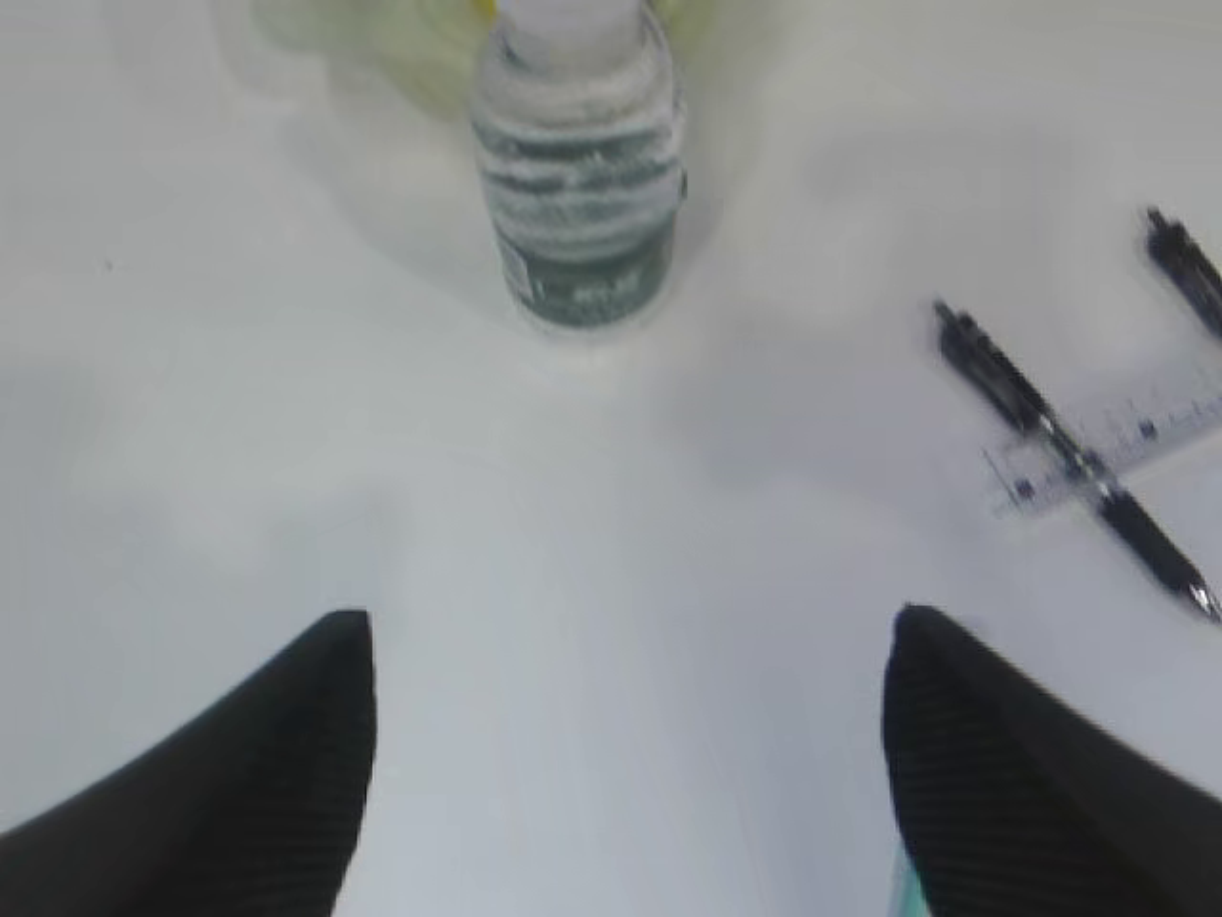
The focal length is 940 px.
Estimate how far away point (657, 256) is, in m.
0.294
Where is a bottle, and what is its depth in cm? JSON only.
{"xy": [579, 104], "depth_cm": 21.8}
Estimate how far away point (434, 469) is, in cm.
33.7
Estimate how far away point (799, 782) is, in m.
0.307
